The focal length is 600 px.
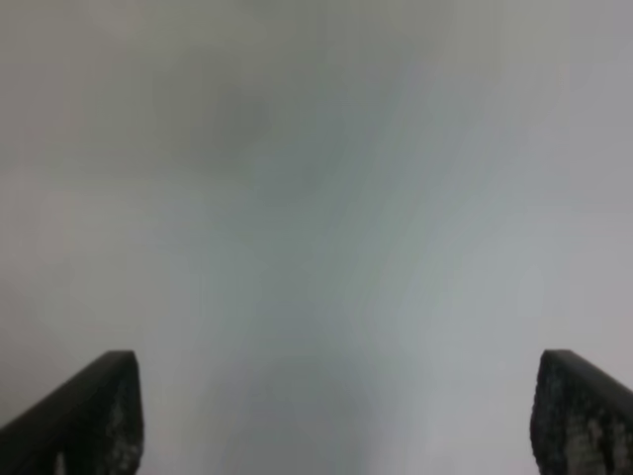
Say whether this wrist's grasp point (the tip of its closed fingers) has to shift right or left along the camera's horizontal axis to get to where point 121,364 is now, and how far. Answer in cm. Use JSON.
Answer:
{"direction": "left", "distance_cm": 3.8}

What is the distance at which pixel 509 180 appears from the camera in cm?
33.6

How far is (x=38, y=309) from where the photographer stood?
343mm

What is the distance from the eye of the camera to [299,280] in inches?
13.52

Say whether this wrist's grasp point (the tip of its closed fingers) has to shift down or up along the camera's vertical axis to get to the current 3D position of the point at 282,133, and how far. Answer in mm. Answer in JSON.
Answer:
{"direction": "up", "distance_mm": 88}

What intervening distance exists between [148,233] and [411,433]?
193 millimetres

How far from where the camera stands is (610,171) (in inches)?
13.23

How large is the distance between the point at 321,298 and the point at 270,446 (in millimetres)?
95

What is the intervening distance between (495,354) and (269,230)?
150mm

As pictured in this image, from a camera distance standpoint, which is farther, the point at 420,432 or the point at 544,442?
the point at 420,432

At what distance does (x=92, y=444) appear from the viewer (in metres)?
0.098

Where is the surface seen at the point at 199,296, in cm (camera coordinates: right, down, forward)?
(-6.8, 3.3, 34.4)

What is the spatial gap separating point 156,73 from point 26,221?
10.9 centimetres

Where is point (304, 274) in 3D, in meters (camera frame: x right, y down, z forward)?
(-0.008, 0.020, 0.343)

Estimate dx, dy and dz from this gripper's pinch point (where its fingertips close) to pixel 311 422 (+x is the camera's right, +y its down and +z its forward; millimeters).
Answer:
(-7, 78, 237)

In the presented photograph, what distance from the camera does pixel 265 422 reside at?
357mm

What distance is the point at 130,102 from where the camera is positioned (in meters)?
0.325

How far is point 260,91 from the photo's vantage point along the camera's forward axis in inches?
12.81

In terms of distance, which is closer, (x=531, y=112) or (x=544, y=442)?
(x=544, y=442)

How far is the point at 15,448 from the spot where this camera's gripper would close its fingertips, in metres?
0.058

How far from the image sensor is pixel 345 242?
1.116ft

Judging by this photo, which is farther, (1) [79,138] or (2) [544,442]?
(1) [79,138]

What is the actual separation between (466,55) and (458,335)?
15.6cm

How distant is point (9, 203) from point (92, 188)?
0.152ft

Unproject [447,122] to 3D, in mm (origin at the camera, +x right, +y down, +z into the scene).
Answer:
(71, -64, 330)
